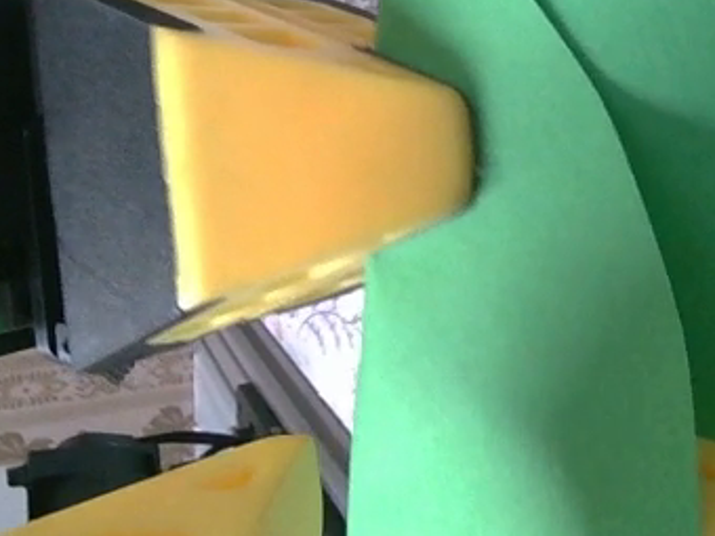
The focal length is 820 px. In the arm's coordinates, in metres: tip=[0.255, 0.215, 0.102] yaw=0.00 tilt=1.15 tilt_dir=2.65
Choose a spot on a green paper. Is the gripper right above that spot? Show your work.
Green paper: at (518, 503)
Where the gripper would land: (470, 469)
Offset right in the image ~ 0.006 m
Offset up in the image ~ -0.002 m
Image right, in the arm's axes = (cos(yaw), sin(yaw)) = (cos(0.00), sin(0.00)) = (1.000, 0.000)
Image up, in the arm's axes = (-sin(yaw), cos(yaw)) = (0.000, 1.000)
Move = offset right * image right + offset up * image up = 0.006 * (1.000, 0.000) + (-0.002) * (0.000, 1.000) = (0.006, -0.002) m
Goal = tip + move = (0.255, 0.215) + (0.006, -0.002) = (0.261, 0.213) m
Length of the move = sqrt(0.006**2 + (-0.002)**2) = 0.006 m
Lined up (within 0.02 m)? 0.006 < 0.02, so yes
